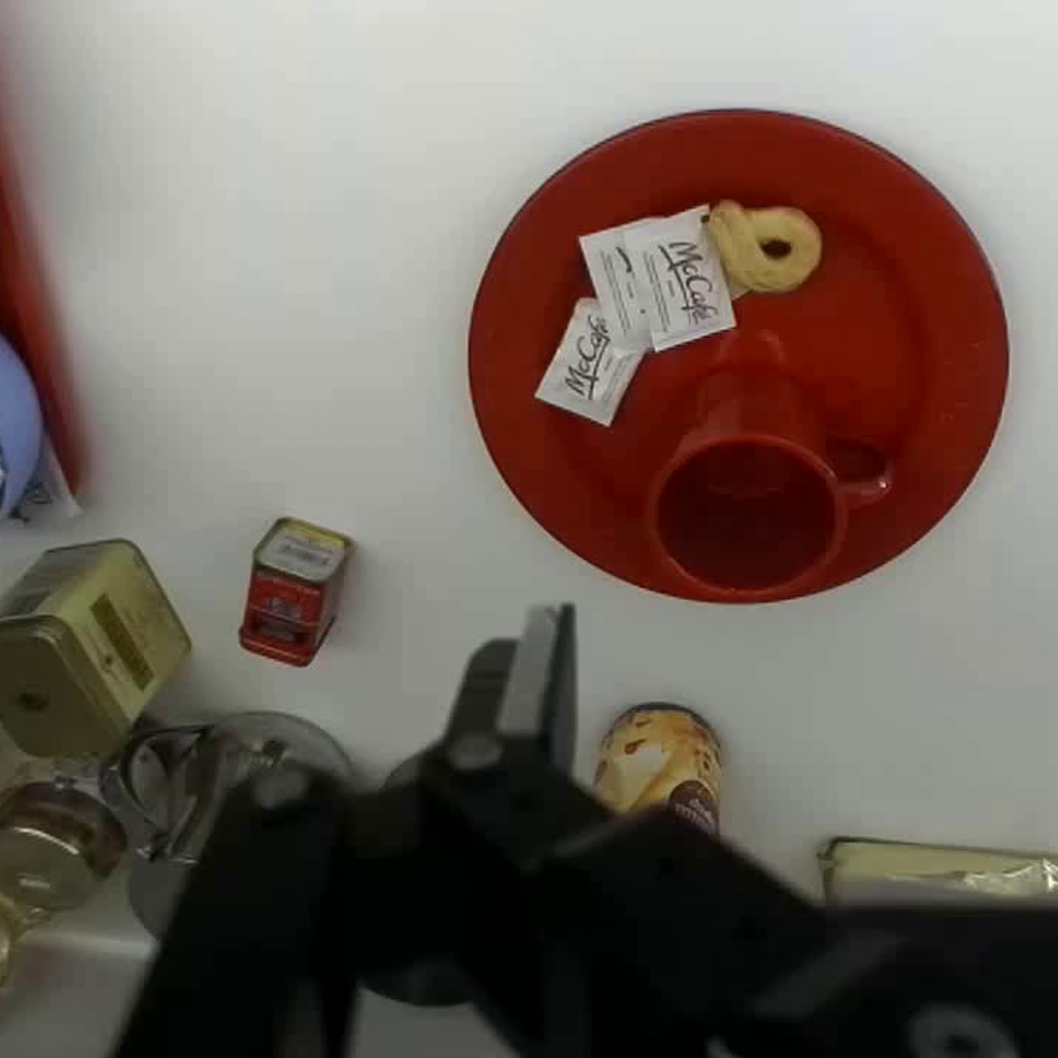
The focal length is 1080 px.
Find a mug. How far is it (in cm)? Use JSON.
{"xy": [750, 501], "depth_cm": 51.9}
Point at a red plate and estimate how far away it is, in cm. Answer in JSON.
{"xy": [955, 353], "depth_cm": 48.6}
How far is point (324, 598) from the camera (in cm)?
56.9
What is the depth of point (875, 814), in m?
0.674
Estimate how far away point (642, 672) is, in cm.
62.7
